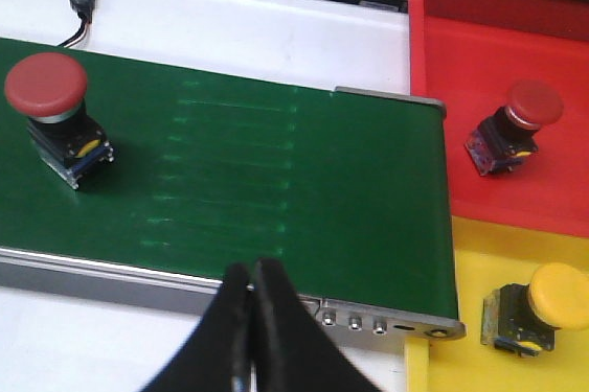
> If this photo were rotated 90 degrees clockwise, would the red button near [46, 84] be above or below the yellow button near [560, 287]?
above
> Sweeping sideways from the photo's centre, which direction gets you to the edge without ever passing the yellow button near [560, 287], left or right?
left
> A horizontal line sweeps up the photo from the bottom edge. Which of the red button near [46, 84] or the yellow button near [560, 287] does it touch first?
the yellow button
